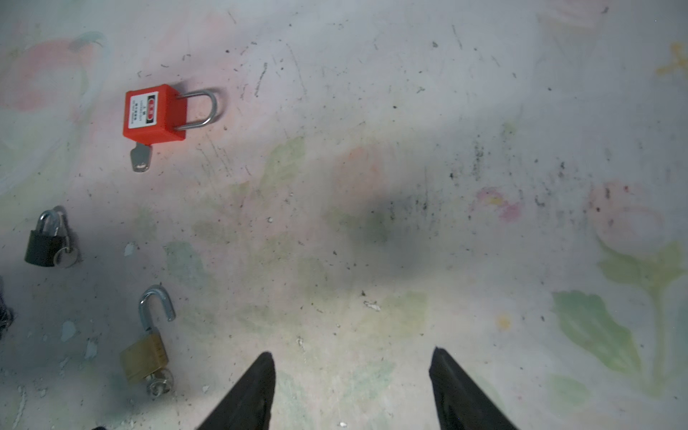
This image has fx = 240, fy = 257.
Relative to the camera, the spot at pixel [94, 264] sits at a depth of 231 mm.
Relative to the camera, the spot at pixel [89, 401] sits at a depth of 220 mm.
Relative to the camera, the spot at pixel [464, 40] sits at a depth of 169 mm.
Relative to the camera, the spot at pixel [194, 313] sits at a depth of 201 mm.
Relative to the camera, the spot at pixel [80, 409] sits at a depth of 222 mm.
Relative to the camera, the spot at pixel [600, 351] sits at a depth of 138 mm.
